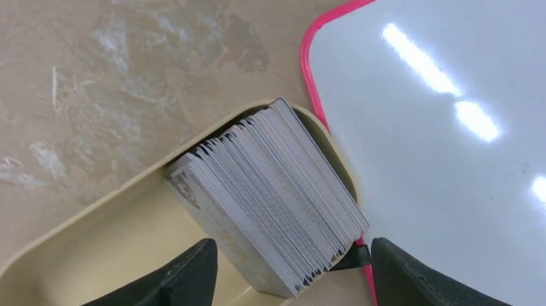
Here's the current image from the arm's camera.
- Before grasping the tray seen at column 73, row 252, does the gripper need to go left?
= yes
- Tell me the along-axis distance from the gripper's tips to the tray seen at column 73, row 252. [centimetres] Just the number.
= 2.5
